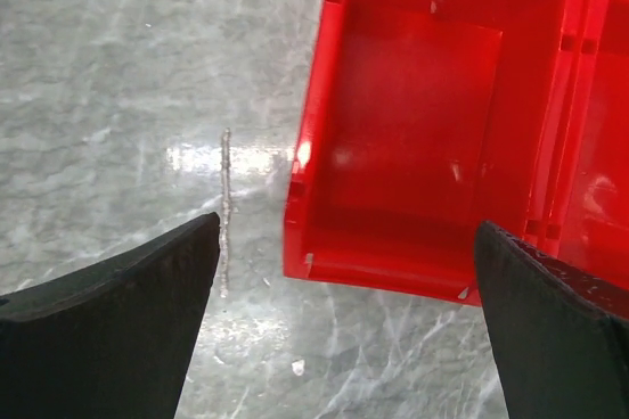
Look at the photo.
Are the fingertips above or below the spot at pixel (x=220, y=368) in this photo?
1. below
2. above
2.
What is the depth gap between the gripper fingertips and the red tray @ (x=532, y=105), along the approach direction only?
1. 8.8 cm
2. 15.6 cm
1.
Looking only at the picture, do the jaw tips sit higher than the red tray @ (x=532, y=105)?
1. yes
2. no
2.
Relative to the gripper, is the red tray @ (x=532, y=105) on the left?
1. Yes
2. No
2.
